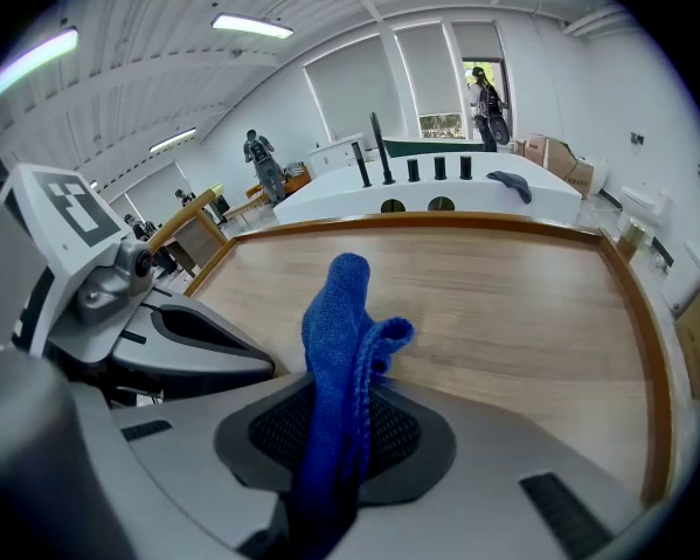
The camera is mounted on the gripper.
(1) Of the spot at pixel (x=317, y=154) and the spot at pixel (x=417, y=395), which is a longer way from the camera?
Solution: the spot at pixel (x=317, y=154)
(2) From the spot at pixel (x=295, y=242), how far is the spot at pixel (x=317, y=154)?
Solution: approximately 140.5 in
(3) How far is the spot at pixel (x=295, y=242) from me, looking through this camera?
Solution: approximately 10.6 in
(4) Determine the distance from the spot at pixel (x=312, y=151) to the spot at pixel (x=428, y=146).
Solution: approximately 87.9 in
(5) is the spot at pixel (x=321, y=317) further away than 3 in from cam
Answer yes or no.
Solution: yes
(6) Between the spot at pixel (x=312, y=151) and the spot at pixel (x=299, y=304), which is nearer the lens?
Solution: the spot at pixel (x=299, y=304)
